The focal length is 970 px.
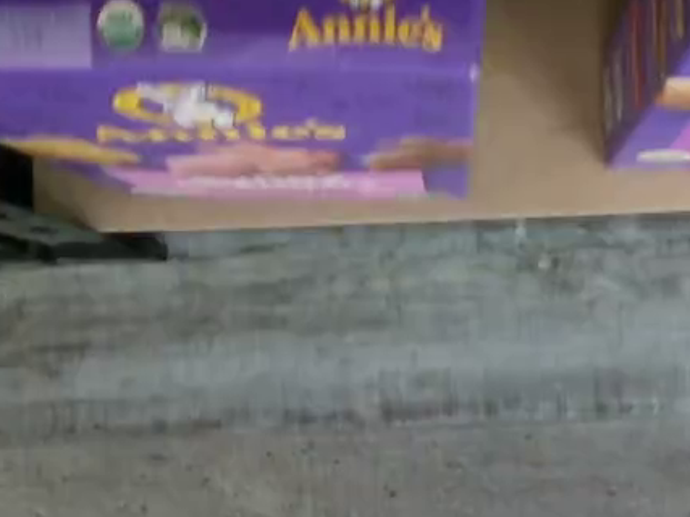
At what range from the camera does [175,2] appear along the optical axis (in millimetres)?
204

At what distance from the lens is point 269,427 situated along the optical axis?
0.467 metres

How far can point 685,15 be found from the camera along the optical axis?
24.0 centimetres

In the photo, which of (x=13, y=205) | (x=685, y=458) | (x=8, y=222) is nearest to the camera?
(x=13, y=205)

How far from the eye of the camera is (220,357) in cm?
47.5

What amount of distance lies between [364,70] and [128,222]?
0.753ft

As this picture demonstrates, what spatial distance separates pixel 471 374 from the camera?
1.498ft

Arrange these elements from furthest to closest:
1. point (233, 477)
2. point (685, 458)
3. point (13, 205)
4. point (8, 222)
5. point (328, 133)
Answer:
point (233, 477) > point (685, 458) > point (8, 222) > point (13, 205) > point (328, 133)

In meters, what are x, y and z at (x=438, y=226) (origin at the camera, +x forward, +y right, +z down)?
(0.469, 0.045, -0.015)

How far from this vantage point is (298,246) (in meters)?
0.477

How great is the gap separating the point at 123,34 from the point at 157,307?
0.290m

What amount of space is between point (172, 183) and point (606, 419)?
0.750 feet

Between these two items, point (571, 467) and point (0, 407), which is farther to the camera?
point (0, 407)

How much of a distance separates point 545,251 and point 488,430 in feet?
0.293

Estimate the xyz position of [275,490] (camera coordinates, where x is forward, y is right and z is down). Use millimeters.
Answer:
(463, -33, 110)

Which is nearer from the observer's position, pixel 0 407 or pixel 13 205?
pixel 13 205

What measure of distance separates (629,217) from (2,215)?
274 millimetres

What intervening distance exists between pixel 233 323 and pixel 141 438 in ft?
0.231

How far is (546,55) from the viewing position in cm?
39.8

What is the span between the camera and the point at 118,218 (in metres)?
0.412

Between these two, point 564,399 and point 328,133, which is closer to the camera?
point 328,133

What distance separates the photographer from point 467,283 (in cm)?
46.3

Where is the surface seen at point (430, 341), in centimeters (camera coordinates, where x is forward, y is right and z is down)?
(46.1, 4.1, 4.0)
